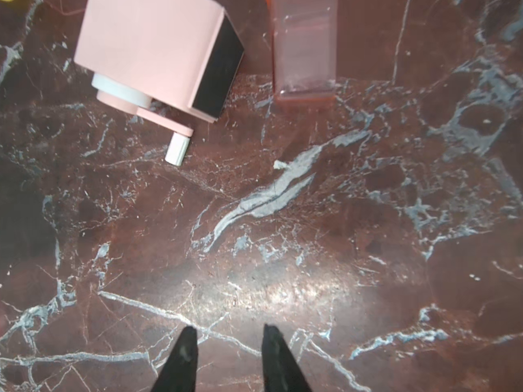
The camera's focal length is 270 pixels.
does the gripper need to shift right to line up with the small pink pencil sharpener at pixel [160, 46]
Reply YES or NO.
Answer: NO.
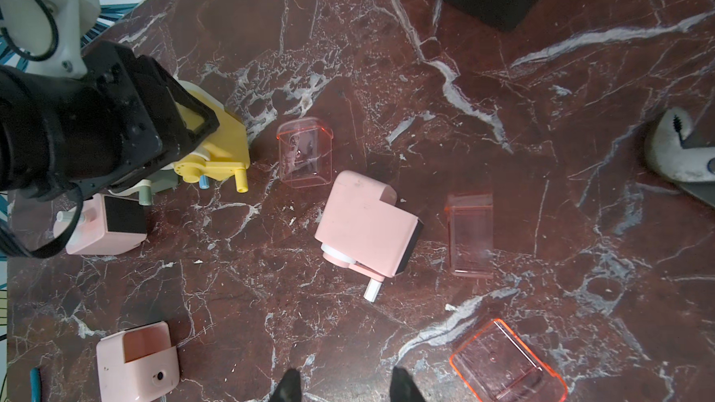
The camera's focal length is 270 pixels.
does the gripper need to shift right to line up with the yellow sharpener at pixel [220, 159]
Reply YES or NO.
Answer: NO.
